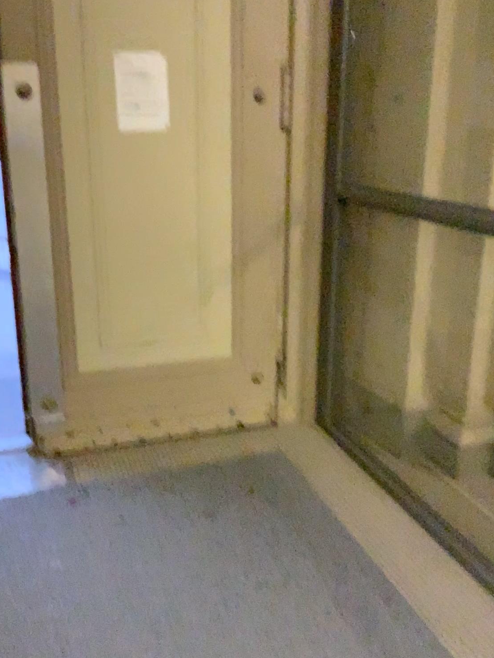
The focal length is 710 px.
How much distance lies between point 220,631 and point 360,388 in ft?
4.81

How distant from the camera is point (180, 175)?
2944 mm

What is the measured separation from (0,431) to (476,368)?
2.22 m

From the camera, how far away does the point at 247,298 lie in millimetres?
3173

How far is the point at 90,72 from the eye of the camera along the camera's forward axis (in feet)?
8.96

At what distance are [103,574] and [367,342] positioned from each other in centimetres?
154

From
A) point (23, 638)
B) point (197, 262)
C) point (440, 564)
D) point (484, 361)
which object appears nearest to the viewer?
point (23, 638)

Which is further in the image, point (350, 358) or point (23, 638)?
point (350, 358)

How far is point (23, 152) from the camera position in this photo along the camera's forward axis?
2713 mm

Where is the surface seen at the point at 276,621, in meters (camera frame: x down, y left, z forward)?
(0.88, -0.09, 2.15)

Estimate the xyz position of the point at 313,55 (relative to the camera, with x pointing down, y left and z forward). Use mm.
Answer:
(-1159, -283, 2968)

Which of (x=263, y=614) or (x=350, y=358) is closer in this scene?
(x=263, y=614)

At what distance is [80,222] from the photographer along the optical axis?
2866mm

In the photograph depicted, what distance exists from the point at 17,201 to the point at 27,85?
437mm

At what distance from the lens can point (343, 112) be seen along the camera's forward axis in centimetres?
303

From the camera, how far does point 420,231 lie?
9.60 ft

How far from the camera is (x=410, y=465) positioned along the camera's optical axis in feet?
10.2

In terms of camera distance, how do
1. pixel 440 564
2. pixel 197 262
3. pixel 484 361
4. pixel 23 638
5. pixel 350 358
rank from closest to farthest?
pixel 23 638 < pixel 440 564 < pixel 484 361 < pixel 197 262 < pixel 350 358

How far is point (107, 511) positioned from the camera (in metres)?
2.78

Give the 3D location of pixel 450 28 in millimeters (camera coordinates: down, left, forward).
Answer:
(-1132, -767, 2626)

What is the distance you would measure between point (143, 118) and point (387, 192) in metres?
1.08

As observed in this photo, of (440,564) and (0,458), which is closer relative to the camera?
(440,564)

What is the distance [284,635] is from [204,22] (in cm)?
226
